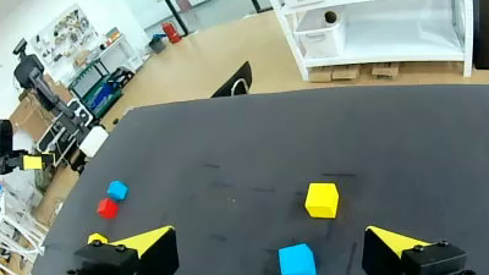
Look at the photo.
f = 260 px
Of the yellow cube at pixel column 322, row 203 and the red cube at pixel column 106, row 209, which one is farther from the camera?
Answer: red cube
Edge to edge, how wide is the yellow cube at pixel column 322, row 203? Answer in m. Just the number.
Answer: 0.036
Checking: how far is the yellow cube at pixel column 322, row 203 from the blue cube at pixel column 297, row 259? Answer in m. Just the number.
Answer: 0.068
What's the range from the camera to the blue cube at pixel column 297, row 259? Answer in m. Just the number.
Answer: 0.240
